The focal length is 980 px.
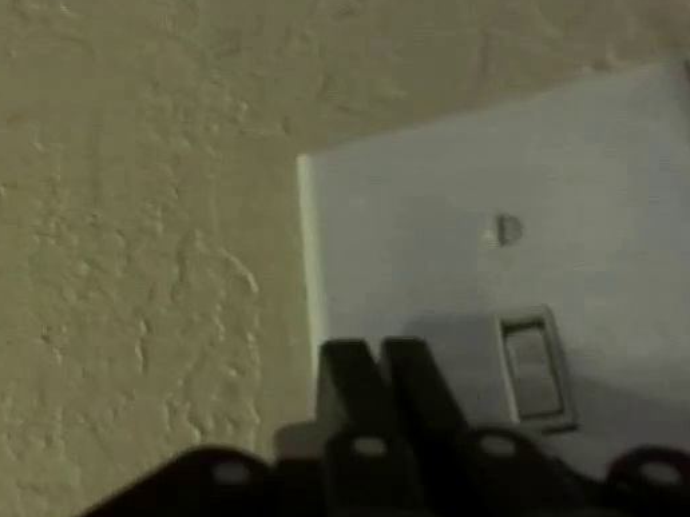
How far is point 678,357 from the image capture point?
176mm

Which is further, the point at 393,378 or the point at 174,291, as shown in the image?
the point at 174,291

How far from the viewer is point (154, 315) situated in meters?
0.215

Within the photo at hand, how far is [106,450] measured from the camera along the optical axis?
0.200 m

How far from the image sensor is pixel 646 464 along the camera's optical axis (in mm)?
126

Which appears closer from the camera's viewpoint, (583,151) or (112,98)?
(583,151)

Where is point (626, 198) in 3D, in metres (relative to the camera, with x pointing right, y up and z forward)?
(0.052, 0.011, 0.195)

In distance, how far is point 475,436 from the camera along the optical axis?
0.435 feet

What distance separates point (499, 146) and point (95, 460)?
0.106 metres

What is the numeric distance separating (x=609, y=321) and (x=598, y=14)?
76 millimetres

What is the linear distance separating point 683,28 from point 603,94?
22mm

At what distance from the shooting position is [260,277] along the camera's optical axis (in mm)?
212

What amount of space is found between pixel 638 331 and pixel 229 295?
8.2 cm

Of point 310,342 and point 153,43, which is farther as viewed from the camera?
point 153,43

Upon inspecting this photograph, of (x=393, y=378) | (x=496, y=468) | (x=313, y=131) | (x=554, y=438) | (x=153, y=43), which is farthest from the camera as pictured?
(x=153, y=43)

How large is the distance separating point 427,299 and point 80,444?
7.9 centimetres

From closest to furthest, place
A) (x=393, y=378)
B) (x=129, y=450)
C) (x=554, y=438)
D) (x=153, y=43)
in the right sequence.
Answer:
(x=393, y=378) < (x=554, y=438) < (x=129, y=450) < (x=153, y=43)

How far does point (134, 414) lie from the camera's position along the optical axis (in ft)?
0.665

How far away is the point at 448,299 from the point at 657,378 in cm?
4.0

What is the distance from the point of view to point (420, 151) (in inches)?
8.47

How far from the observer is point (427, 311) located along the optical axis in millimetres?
194

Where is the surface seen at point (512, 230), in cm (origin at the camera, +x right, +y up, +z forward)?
(3.2, 0.5, 19.8)

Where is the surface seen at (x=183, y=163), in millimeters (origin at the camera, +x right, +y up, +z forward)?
(-39, 23, 236)
